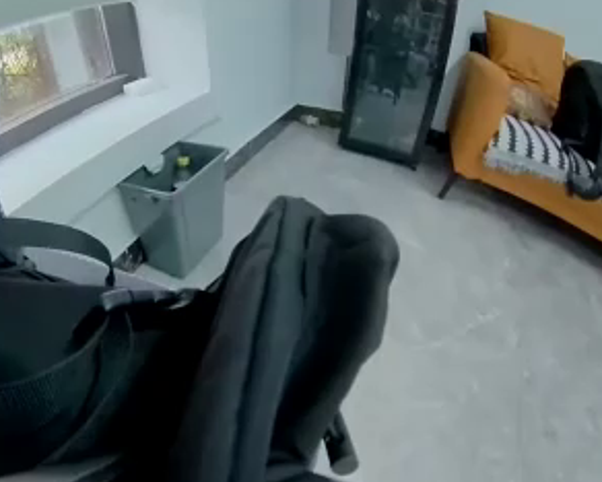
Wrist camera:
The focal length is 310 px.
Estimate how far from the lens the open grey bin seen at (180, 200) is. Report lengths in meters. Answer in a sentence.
The open grey bin seen at (180, 200) appears at a camera distance of 0.638 m.
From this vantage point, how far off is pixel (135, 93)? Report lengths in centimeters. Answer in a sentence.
The camera sees pixel (135, 93) at a depth of 85.2 cm.
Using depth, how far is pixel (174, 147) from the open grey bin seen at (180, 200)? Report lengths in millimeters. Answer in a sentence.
The 3D distance between pixel (174, 147) and the open grey bin seen at (180, 200) comes to 245 mm.
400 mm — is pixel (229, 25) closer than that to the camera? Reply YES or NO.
NO
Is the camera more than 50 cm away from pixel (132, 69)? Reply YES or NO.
YES
